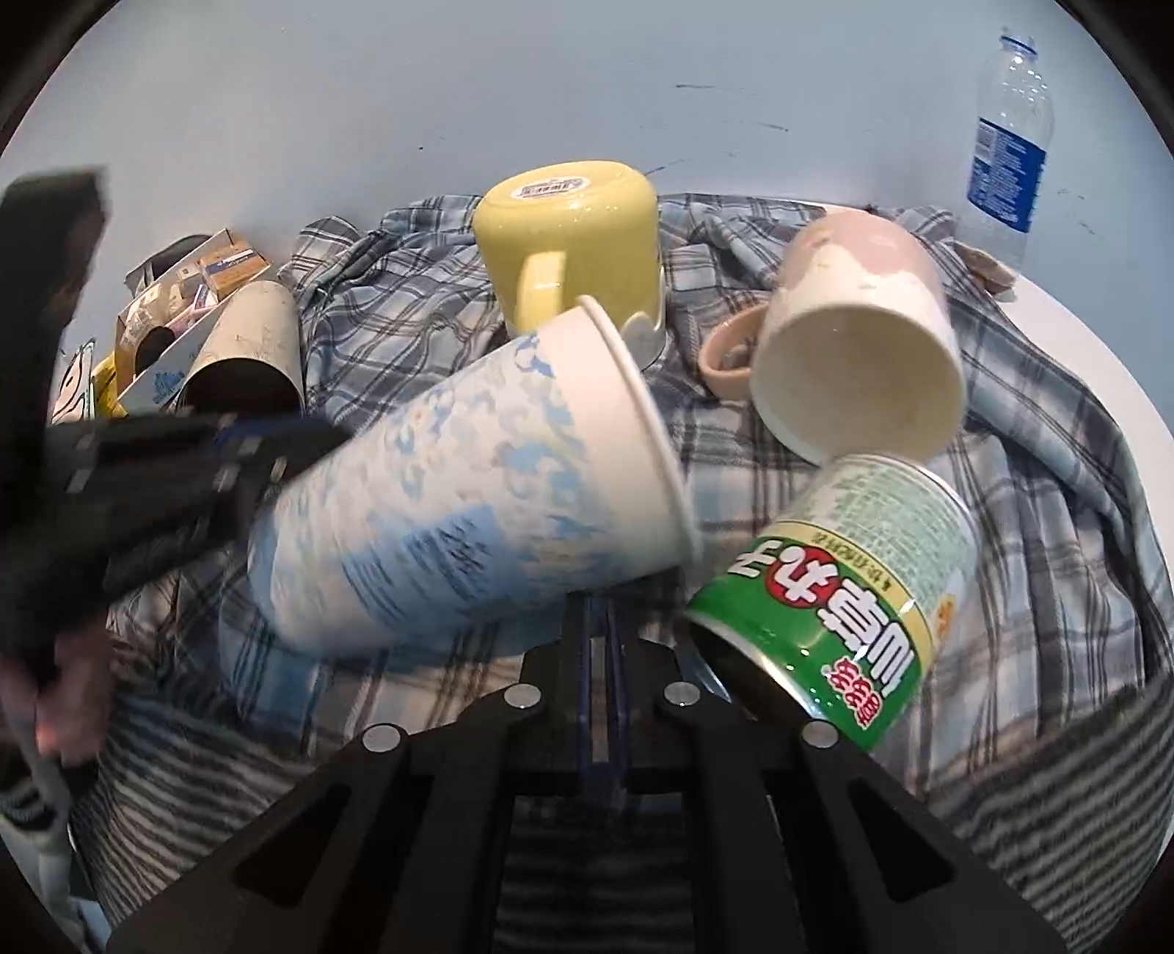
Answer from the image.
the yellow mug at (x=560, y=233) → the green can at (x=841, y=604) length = 0.15 m
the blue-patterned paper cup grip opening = 0.06 m
